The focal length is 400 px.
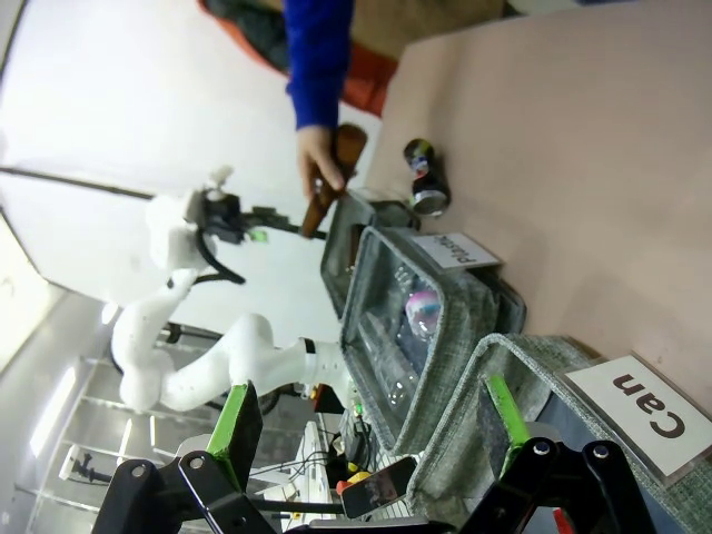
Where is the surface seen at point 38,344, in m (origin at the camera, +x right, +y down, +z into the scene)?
(-2.316, 0.510, 2.281)

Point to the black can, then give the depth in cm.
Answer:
[425, 183], 60.0 cm

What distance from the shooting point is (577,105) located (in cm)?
36.0

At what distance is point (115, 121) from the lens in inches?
46.39

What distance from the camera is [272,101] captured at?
1255 millimetres

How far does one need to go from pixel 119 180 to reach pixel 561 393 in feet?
4.933

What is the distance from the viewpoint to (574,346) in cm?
31.2

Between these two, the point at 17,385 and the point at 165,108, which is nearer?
the point at 165,108

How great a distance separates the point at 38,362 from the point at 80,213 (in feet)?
5.852

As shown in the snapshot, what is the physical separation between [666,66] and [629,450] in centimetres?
31.2

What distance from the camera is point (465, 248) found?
0.499 m

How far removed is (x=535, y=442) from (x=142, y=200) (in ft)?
4.974

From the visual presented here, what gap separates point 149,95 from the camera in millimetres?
1161

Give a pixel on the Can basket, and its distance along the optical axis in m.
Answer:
[467, 391], 0.345 m

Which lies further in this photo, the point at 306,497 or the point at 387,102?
the point at 306,497

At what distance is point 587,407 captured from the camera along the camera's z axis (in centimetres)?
21.4

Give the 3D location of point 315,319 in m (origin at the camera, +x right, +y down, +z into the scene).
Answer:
(-0.196, 0.216, 1.909)

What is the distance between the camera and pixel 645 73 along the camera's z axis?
0.271 m

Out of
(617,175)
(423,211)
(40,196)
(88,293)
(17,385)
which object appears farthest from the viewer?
(17,385)
